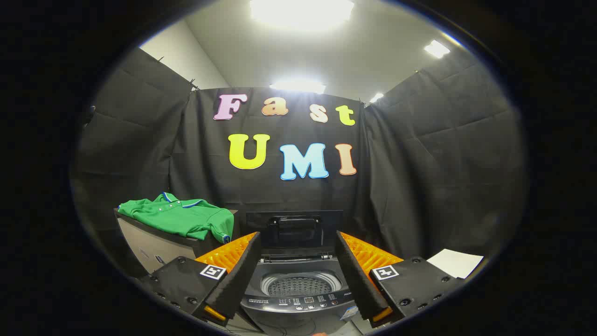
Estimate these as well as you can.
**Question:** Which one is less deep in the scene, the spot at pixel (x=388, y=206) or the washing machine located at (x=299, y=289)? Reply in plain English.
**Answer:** The closer one is the washing machine located at (x=299, y=289).

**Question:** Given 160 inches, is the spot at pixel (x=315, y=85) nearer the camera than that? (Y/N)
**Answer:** Y

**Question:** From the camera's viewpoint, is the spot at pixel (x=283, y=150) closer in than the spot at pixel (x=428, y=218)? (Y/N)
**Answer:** N

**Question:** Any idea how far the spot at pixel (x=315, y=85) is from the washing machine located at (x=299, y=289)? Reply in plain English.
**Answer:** About 125.5 inches, straight-line.

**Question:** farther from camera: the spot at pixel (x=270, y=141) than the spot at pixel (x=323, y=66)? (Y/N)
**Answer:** N

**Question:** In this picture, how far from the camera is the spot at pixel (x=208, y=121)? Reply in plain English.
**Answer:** 39.7 inches from the camera.

